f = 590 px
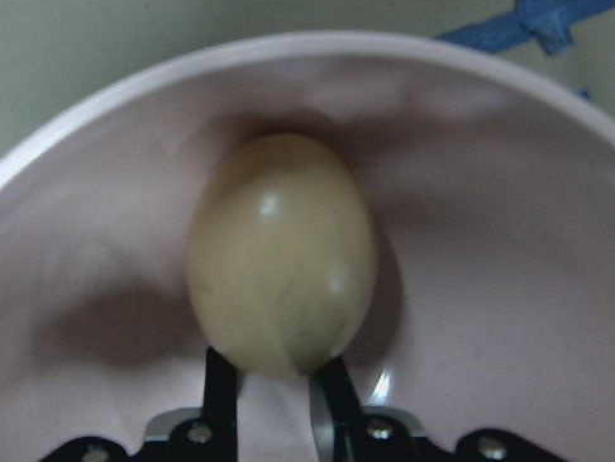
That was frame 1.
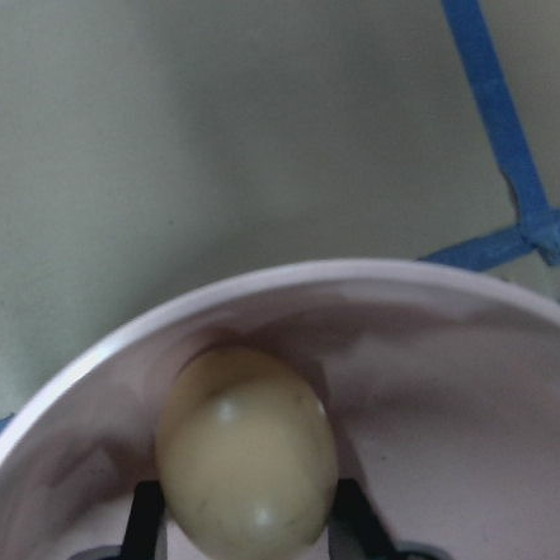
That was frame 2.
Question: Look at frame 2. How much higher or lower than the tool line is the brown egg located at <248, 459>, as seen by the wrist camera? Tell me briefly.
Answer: The brown egg located at <248, 459> is 1.0 inches up.

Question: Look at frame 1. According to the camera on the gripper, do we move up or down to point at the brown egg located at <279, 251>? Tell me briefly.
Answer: Go up to aim at the brown egg located at <279, 251>.

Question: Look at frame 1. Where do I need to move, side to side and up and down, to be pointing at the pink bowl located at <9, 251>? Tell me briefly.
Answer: 2.7 inches left and 1.5 inches up, roughly.

